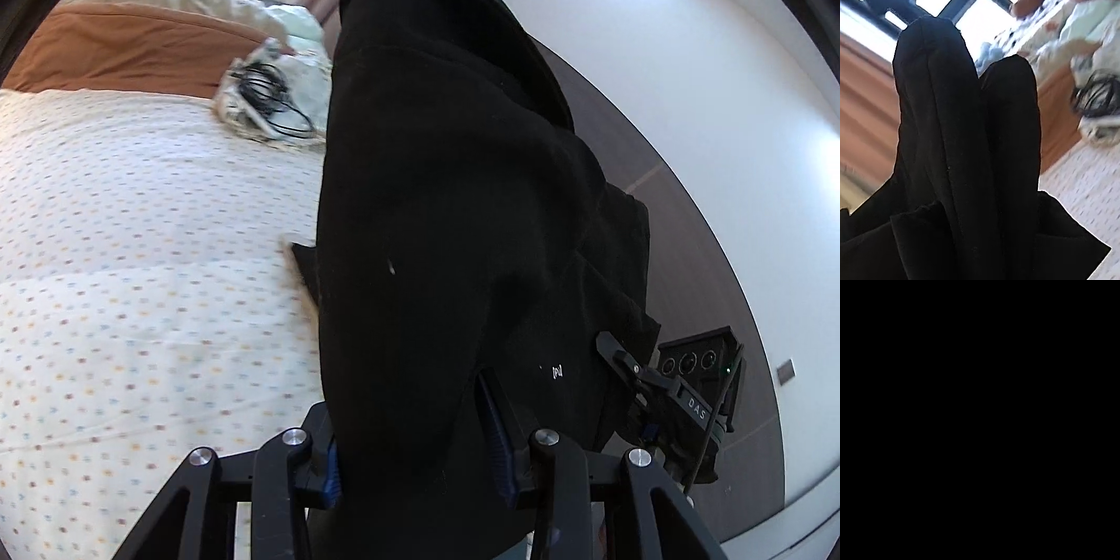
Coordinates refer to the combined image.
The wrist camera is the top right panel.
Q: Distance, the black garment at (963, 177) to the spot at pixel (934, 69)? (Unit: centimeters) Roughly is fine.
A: 4
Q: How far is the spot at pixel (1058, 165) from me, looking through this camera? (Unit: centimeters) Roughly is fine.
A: 79
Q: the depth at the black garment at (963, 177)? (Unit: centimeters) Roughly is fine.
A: 9
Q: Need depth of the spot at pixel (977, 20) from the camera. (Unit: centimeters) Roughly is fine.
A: 264
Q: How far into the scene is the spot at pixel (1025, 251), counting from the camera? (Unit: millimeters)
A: 87
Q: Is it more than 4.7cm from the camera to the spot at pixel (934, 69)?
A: Yep.
